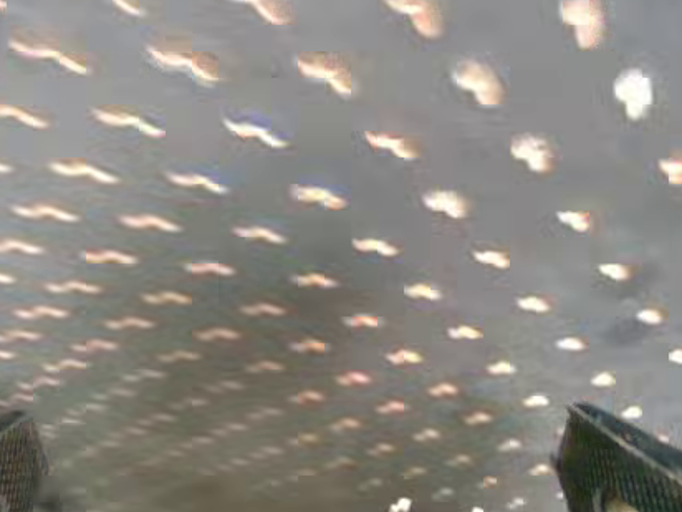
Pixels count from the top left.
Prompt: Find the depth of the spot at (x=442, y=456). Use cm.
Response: Roughly 17.8 centimeters.

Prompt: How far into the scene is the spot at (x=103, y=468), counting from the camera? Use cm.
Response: Roughly 21.0 centimeters.

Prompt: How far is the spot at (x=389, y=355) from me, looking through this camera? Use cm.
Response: Roughly 14.9 centimeters.

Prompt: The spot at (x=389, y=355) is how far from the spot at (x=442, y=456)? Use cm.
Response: Roughly 5.2 centimeters.

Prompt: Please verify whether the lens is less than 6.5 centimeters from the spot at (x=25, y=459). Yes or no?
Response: No.

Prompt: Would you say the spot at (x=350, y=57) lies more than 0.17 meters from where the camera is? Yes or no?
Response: No.

